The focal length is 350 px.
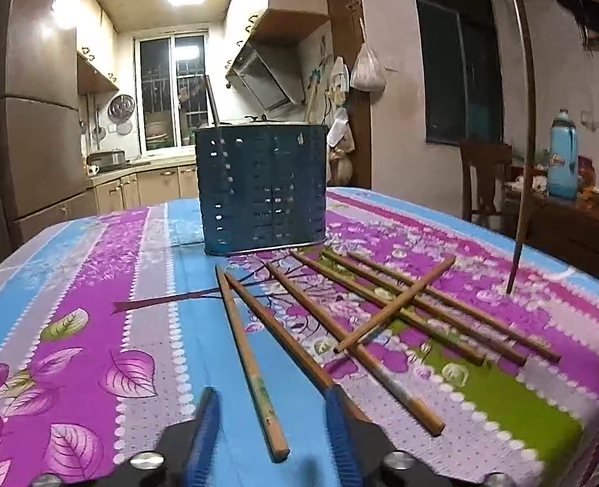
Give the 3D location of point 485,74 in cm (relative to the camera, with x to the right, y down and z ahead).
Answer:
(127.8, -121.2, 192.3)

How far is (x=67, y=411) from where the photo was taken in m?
0.138

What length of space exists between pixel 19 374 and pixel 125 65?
149.60 inches

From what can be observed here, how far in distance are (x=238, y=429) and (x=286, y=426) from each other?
22mm

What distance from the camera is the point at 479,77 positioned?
1907 mm

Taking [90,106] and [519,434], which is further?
[90,106]

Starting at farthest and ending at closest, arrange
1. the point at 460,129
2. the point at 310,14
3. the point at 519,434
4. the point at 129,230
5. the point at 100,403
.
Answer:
1. the point at 460,129
2. the point at 310,14
3. the point at 129,230
4. the point at 100,403
5. the point at 519,434

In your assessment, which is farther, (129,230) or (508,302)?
(129,230)

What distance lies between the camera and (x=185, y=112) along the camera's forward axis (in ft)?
11.233

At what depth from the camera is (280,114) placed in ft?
8.947

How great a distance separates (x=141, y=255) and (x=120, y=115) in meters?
3.419

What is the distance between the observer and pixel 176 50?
10.431 feet

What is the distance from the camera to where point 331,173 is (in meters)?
1.765

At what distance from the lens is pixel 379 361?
189 mm

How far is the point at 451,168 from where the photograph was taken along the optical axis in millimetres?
1880

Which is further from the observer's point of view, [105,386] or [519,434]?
[105,386]

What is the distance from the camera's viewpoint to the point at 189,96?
3394 millimetres

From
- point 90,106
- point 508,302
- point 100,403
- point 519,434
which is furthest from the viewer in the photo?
point 90,106

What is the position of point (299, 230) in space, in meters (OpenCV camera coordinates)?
(0.000, -0.014, 0.396)

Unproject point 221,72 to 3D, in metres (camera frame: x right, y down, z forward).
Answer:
(-0.783, -1.871, 3.340)

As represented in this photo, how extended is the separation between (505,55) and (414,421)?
2.702 metres

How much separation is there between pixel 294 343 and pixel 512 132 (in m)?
2.558

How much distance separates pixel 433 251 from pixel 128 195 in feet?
8.321
